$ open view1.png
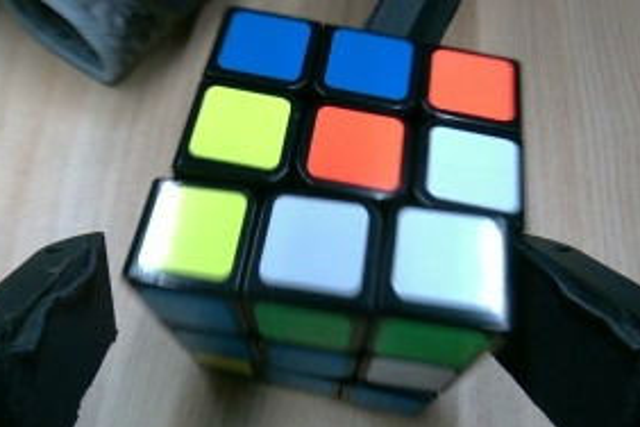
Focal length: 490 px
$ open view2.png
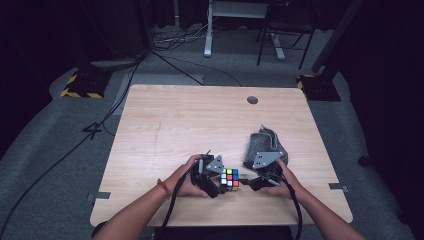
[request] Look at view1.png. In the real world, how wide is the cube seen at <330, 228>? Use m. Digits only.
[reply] 0.050
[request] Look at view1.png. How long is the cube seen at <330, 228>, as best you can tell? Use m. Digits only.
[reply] 0.074
